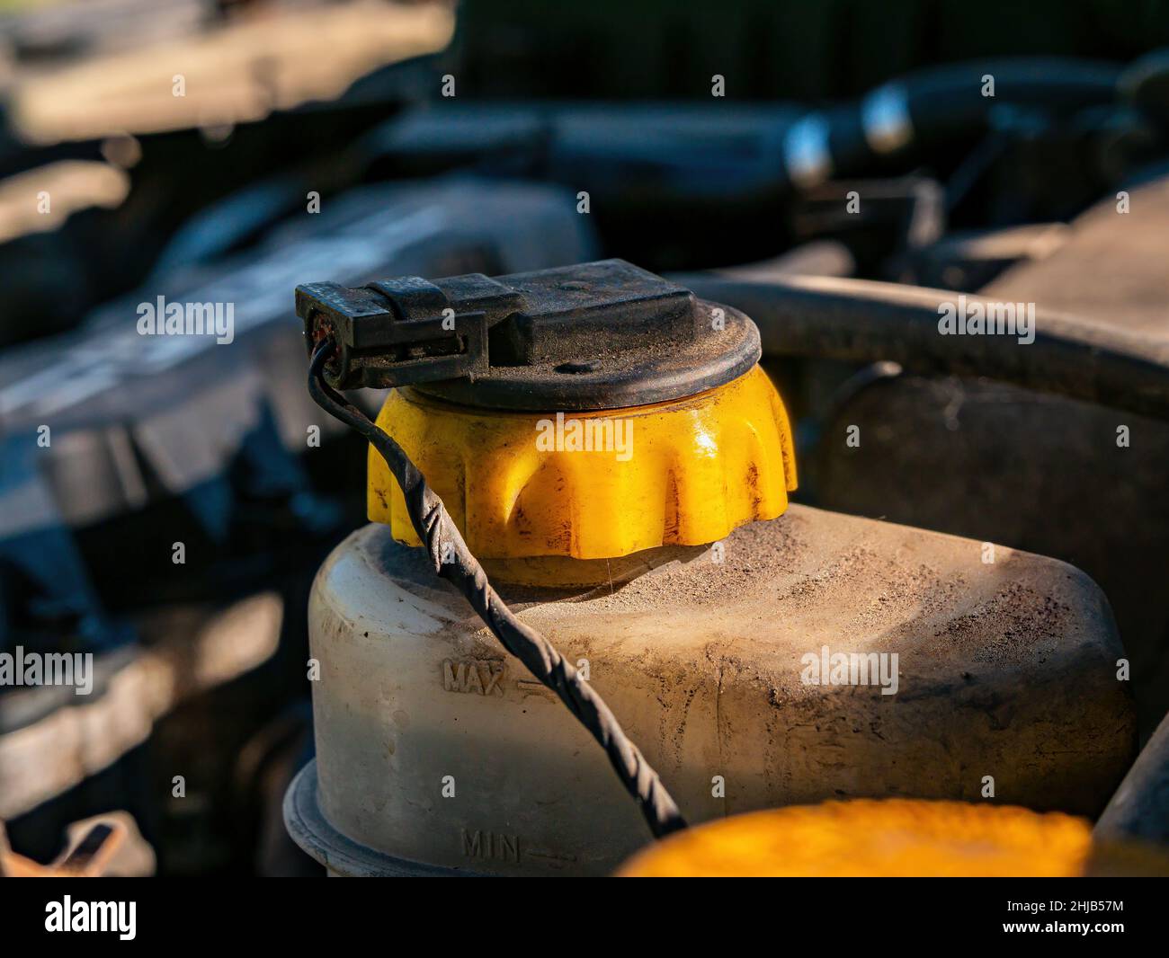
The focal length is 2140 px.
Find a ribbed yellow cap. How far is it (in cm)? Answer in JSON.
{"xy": [876, 841], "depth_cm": 27.5}
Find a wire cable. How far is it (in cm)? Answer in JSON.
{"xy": [498, 612], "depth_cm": 29.6}
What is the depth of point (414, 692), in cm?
32.1
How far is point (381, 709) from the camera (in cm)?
32.5
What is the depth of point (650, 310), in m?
0.33
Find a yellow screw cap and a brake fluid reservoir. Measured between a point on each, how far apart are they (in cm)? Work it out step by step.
Yellow screw cap: pixel (593, 471), depth ≈ 31.8 cm
Brake fluid reservoir: pixel (654, 599), depth ≈ 32.8 cm
Offset across the image ≈ 2.2 cm
Depth offset = 32.8 - 31.8 = 1.0 cm
Total distance = sqrt(offset across the image^2 + depth offset^2) = sqrt(2.2^2 + 1.0^2) = 2.4 cm
